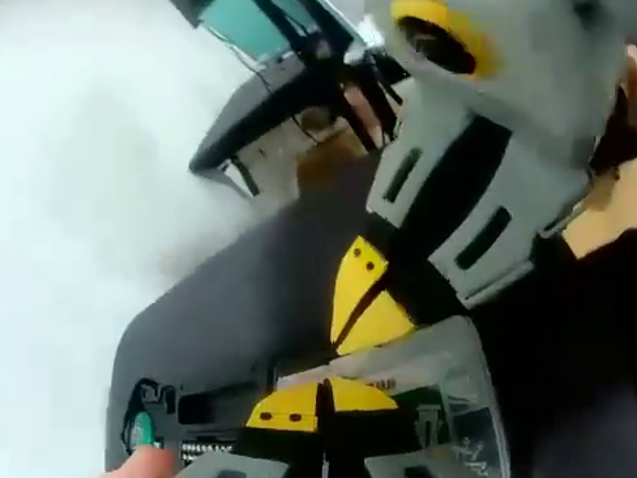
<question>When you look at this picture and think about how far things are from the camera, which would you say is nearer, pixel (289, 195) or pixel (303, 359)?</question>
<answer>Pixel (303, 359).</answer>
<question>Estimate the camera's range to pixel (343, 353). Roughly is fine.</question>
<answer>5 inches.</answer>
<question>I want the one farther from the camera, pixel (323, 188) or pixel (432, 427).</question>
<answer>Pixel (323, 188).</answer>
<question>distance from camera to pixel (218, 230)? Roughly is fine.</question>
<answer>38 inches.</answer>
